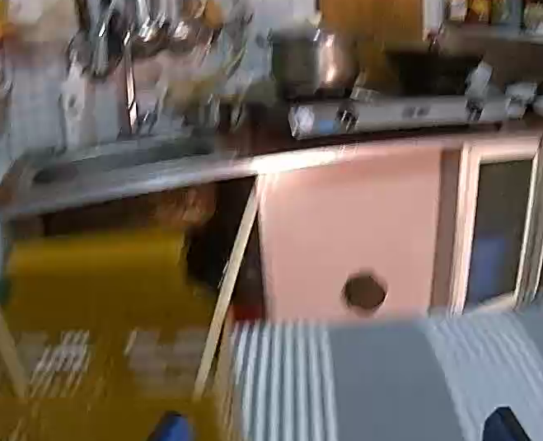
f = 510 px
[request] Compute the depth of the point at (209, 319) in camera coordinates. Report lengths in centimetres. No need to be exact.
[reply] 27 centimetres from the camera.
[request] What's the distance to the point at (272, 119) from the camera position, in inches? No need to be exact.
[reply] Approximately 51 inches.
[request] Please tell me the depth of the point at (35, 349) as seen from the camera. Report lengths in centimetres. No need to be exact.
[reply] Looks like 27 centimetres.
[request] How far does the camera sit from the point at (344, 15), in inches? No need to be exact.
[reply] It's roughly 64 inches from the lens.
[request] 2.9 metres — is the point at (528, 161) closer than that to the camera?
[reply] yes
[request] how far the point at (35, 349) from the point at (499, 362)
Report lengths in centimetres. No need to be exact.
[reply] About 35 centimetres.
